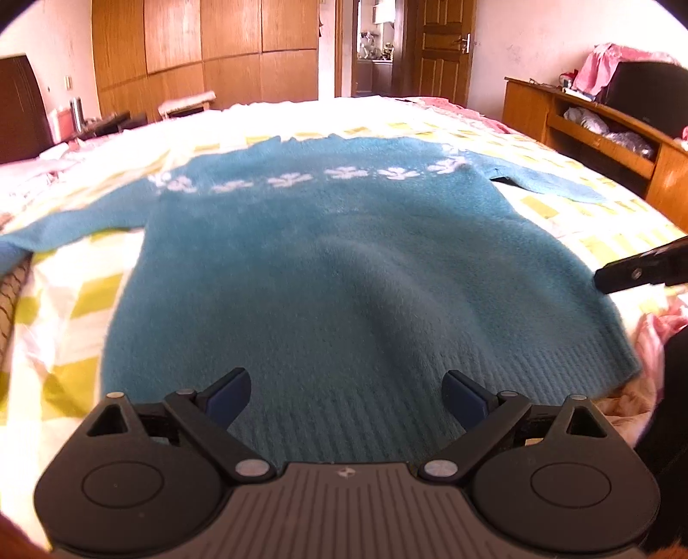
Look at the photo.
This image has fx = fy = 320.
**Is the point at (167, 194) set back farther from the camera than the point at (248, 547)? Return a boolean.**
True

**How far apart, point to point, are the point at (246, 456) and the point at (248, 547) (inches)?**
1.0

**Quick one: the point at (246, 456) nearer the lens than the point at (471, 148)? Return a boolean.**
True

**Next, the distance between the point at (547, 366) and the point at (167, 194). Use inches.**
15.9

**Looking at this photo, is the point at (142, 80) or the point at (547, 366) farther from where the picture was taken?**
point at (142, 80)

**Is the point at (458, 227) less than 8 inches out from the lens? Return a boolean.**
False

